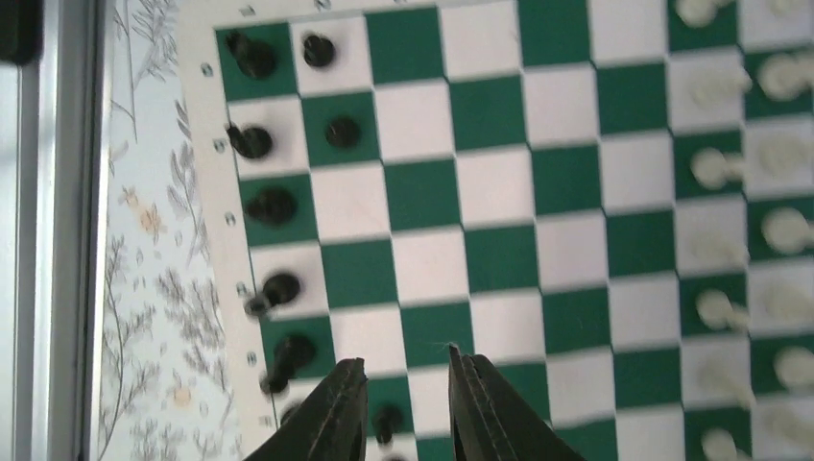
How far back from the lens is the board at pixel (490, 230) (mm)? Somewhere near 214 mm.
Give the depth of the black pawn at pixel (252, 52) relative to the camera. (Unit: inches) Maybe 7.4 in.
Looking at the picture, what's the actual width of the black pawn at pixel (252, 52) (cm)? 1.7 cm or so.
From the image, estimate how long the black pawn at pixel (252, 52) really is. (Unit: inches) Somewhere around 1.0 in.
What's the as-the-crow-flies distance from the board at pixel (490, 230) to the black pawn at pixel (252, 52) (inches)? 5.6 in or so.
